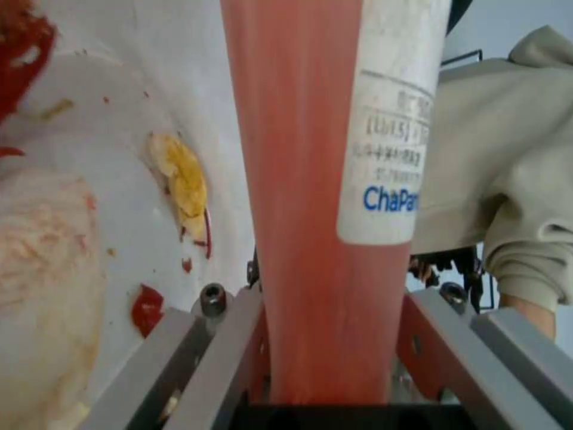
From where this photo was taken, how far away is pixel column 464, row 53? Reply in plain English. Answer: I'd say 71.6 in.
Tell me how far into the scene pixel column 141, row 221 sits, measured from the camera. Reply in plain English. Answer: It's about 7.6 in away.
Pixel column 525, row 222 vs pixel column 547, row 66, which is nearer the lens? Reply in plain English. Answer: It's pixel column 525, row 222.
What distance separates pixel column 536, row 251 from the camera? Reply in plain English. Answer: 19.6 in, roughly.
